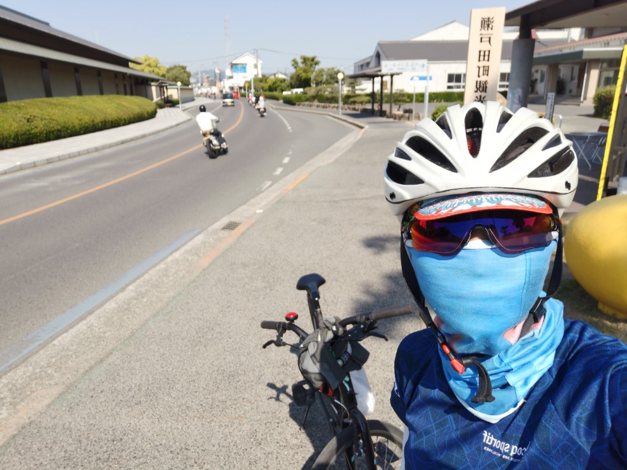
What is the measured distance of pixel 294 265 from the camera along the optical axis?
5750 millimetres

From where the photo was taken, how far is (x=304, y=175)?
11.6 meters

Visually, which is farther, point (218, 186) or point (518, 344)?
point (218, 186)

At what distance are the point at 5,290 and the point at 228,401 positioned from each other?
12.5 ft

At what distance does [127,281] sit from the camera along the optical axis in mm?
5609

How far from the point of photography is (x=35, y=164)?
50.1ft

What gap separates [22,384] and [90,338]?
27.8 inches

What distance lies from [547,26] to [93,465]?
51.6 ft

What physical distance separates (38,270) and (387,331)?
192 inches

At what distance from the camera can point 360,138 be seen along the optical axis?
63.3 feet

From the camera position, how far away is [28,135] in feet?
63.8

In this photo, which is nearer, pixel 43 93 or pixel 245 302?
pixel 245 302

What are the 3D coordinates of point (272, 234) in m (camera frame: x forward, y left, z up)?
(7.03, 0.64, 0.00)

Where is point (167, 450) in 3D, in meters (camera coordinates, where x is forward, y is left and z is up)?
(2.87, 0.94, -1.38)

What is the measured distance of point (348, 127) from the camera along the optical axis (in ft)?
85.4

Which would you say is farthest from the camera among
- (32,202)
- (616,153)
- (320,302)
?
(32,202)

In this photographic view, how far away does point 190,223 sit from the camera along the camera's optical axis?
8.02 meters

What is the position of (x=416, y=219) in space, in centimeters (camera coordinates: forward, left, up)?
(137, -31, 5)

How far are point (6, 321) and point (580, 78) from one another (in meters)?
43.0

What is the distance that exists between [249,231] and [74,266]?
2548mm

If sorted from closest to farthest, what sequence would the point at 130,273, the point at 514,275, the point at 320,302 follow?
the point at 514,275
the point at 320,302
the point at 130,273

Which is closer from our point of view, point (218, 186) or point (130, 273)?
point (130, 273)

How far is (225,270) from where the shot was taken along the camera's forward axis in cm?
566
